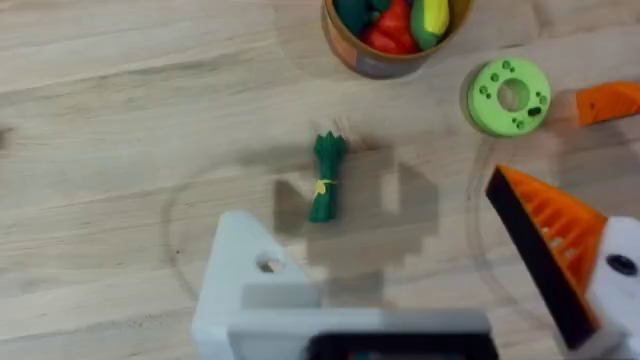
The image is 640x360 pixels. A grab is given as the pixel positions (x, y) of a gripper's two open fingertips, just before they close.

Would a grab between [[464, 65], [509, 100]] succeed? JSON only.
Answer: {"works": true}

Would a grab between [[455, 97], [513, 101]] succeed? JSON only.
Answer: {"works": true}

